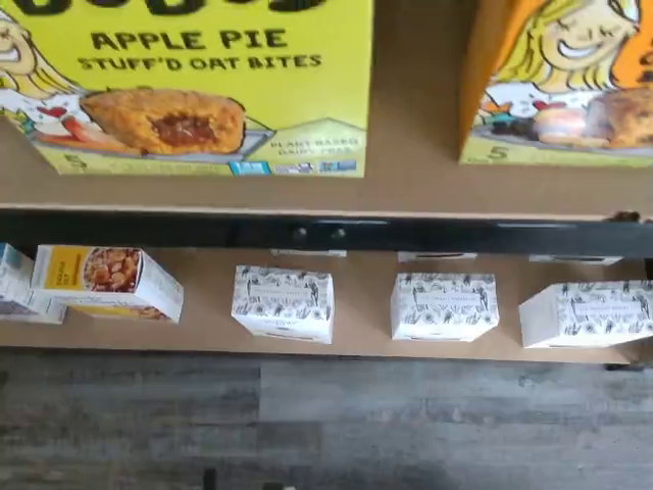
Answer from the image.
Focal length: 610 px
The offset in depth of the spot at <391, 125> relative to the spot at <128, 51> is 10 cm.
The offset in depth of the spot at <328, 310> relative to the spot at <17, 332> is -20 cm.
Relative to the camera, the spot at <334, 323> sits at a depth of 94 cm.
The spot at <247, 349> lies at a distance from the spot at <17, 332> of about 36 cm.
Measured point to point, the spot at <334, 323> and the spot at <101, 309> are 34 cm apart.
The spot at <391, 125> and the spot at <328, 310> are 47 cm apart.
